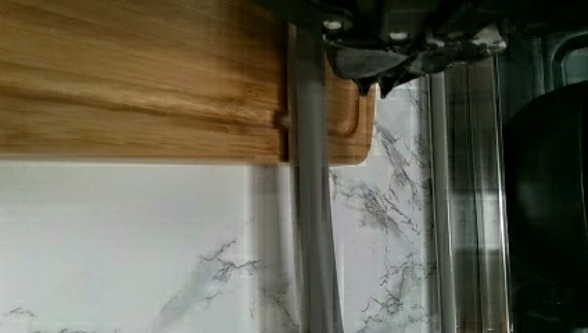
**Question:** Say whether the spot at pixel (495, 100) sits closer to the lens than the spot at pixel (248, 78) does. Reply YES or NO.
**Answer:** NO

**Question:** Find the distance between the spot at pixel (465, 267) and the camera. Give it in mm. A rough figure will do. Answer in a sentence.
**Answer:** By my estimate, the spot at pixel (465, 267) is 314mm from the camera.

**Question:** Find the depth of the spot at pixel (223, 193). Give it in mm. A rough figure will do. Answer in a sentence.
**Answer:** The spot at pixel (223, 193) appears at a camera distance of 184mm.

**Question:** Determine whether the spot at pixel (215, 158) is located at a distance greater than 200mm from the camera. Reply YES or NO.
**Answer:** NO

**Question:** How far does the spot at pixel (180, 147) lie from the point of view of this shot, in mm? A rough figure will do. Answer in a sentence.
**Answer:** The camera sees the spot at pixel (180, 147) at a depth of 148mm.

